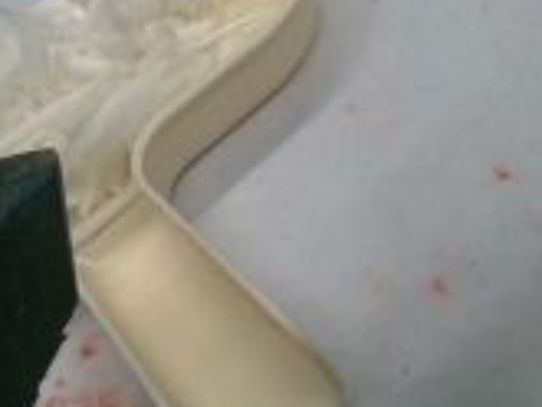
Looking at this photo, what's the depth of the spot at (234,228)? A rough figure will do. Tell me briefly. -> The spot at (234,228) is at a depth of 0.16 meters.
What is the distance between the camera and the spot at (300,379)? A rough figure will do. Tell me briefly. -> The spot at (300,379) is at a depth of 0.14 meters.
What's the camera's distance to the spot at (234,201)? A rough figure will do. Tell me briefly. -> The spot at (234,201) sits 0.17 meters from the camera.
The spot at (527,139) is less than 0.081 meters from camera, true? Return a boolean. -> False
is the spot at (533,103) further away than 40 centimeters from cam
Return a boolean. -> False
